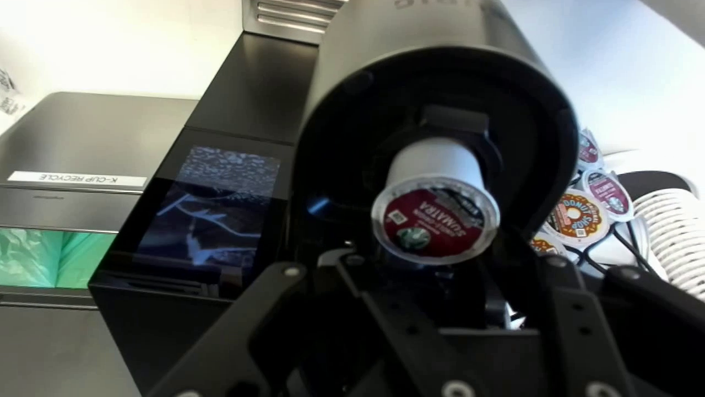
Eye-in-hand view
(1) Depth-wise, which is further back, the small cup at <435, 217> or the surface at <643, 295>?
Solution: small cup at <435, 217>
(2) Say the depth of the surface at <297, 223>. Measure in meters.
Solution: 0.194
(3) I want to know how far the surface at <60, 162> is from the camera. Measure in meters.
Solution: 0.381
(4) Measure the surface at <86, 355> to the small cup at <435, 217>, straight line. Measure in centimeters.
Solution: 38.8
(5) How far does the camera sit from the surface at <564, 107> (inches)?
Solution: 5.8
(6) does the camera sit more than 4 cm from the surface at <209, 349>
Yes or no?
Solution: Yes.
